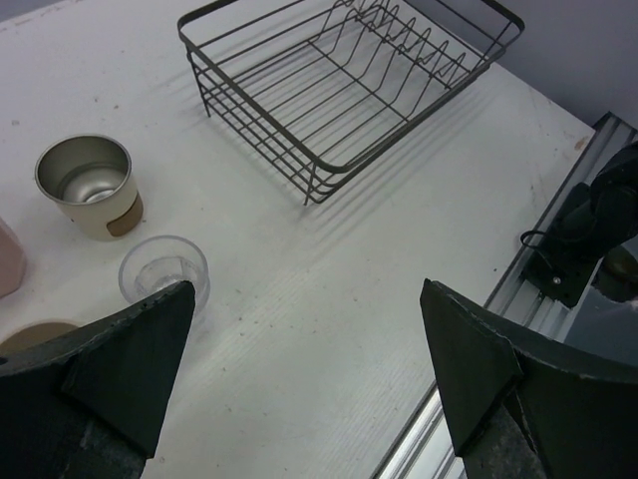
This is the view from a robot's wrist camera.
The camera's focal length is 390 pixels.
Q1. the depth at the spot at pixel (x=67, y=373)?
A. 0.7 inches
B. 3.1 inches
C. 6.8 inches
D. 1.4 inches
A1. B

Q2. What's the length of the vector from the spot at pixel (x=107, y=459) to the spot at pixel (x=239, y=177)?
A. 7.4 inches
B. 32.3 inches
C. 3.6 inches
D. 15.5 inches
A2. D

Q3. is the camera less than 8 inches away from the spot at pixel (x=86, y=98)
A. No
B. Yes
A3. A

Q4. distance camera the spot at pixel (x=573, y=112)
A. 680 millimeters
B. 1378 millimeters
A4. A

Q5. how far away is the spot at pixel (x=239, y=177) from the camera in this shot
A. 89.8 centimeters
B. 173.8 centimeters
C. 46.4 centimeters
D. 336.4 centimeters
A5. C

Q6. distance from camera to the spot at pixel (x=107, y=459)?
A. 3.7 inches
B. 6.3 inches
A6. A

